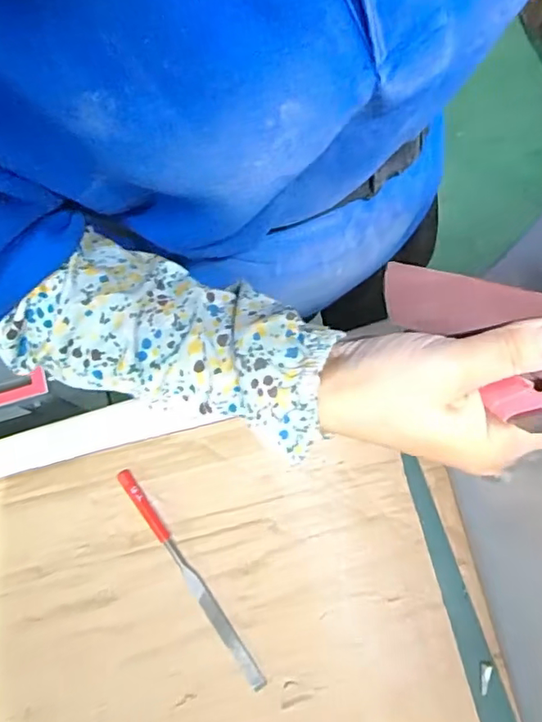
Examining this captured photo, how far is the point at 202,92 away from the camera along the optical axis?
0.181 meters

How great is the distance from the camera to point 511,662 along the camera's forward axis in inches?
14.95

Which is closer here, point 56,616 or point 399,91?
point 399,91

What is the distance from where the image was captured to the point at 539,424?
20.9cm

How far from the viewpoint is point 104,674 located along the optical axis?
15.32 inches

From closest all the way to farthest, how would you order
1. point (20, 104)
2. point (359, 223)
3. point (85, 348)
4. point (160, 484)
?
1. point (20, 104)
2. point (85, 348)
3. point (359, 223)
4. point (160, 484)

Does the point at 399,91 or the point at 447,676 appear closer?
the point at 399,91

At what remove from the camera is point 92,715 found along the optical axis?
38.1 centimetres

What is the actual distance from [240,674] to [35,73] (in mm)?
381

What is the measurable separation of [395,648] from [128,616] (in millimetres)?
193

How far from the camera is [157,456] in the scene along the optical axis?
1.387 ft

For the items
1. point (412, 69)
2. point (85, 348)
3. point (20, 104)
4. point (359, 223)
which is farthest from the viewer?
point (359, 223)

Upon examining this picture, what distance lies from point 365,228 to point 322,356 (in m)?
0.173

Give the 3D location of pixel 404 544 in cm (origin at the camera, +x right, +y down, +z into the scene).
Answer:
(9.8, 13.5, 40.8)

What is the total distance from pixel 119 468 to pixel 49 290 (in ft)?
0.679

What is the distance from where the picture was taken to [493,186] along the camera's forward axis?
1.182m

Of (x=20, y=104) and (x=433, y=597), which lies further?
(x=433, y=597)

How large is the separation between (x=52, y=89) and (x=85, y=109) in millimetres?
11

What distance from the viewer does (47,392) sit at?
30.05 inches

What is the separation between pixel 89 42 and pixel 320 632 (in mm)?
381

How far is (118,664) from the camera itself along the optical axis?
0.391m

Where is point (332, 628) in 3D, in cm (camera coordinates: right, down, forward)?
(4.4, 19.2, 39.6)

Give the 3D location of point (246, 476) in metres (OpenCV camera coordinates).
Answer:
(-0.018, 0.087, 0.414)
